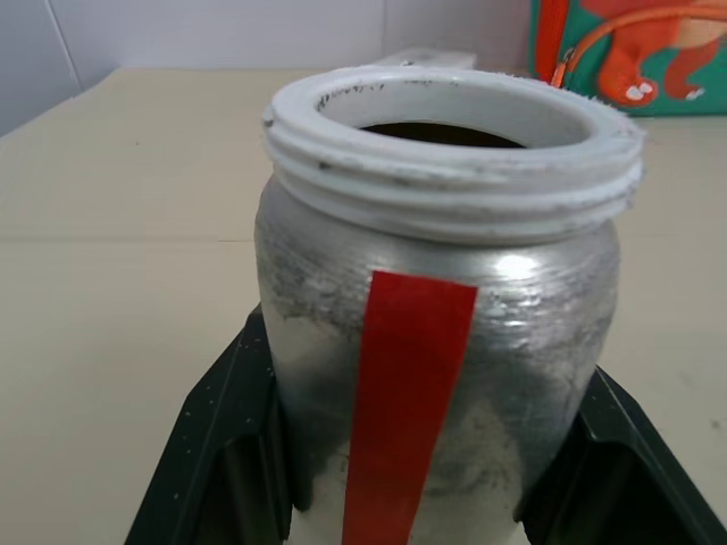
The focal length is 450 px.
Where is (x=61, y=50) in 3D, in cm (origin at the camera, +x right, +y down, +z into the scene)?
(-41.6, -30.9, 61.0)

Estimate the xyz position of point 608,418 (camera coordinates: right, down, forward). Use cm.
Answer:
(3.4, 2.0, 6.2)

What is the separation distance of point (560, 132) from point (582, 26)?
44.2cm

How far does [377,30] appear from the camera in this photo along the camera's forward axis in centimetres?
56.9

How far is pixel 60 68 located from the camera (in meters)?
0.624

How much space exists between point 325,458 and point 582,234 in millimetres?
44

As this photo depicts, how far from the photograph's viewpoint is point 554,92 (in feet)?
0.209

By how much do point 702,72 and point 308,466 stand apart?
1.578 feet

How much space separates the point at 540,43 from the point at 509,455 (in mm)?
483

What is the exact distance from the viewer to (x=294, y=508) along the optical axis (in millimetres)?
71

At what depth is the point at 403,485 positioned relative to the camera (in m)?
0.059

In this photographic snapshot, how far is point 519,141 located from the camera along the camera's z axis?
66mm

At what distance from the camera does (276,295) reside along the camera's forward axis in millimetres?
58

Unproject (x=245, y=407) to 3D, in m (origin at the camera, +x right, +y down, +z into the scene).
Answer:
(-0.016, 0.018, 0.061)

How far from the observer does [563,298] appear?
2.15 inches

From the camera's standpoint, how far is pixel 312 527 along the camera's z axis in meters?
0.070

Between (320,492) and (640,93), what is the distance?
1.533 feet

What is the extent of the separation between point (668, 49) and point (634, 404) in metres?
0.442
